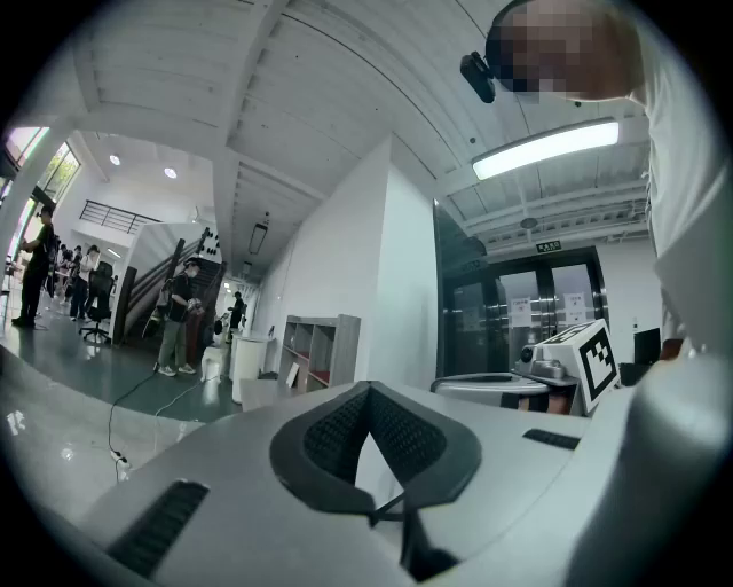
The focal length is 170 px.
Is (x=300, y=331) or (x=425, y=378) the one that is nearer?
(x=425, y=378)

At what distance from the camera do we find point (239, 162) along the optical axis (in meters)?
1.525

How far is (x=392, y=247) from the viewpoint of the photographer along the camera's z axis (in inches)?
39.09

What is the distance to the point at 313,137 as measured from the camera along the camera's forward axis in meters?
1.309

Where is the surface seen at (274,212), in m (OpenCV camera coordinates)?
(-1.531, -1.359, 2.546)

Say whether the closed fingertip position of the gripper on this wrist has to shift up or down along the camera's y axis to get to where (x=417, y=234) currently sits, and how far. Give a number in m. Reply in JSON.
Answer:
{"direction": "up", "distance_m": 0.492}

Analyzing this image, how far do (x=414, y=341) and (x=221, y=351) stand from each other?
267.6cm

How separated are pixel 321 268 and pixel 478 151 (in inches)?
74.51

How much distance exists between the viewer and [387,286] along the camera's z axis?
934 millimetres

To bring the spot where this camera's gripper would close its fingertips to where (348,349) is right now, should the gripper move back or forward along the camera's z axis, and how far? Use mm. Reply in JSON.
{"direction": "forward", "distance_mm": 729}

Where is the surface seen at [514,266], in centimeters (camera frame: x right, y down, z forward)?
(268.1, -48.9, 252.9)

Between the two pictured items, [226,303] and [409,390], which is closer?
[409,390]

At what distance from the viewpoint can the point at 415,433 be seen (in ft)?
0.213

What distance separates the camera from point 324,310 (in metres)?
1.252

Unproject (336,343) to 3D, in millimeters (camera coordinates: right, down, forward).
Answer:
(-141, 237, 797)

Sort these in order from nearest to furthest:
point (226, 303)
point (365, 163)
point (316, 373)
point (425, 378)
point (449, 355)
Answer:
1. point (449, 355)
2. point (316, 373)
3. point (425, 378)
4. point (365, 163)
5. point (226, 303)

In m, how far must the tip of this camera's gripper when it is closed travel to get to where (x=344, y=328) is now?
0.747

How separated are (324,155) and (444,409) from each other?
2.154 metres

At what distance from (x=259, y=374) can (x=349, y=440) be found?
7.437 ft

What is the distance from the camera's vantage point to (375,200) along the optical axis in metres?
1.107

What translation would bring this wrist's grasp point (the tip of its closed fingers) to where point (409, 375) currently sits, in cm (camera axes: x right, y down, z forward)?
(26.0, 44.9, 87.5)

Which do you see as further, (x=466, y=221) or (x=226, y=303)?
(x=226, y=303)

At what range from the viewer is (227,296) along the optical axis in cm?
509.7

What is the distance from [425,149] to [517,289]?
2.666 metres

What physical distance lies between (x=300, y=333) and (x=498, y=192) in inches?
102.16

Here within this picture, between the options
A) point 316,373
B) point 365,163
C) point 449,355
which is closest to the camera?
point 449,355

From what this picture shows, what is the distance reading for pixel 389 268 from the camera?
96.0 centimetres
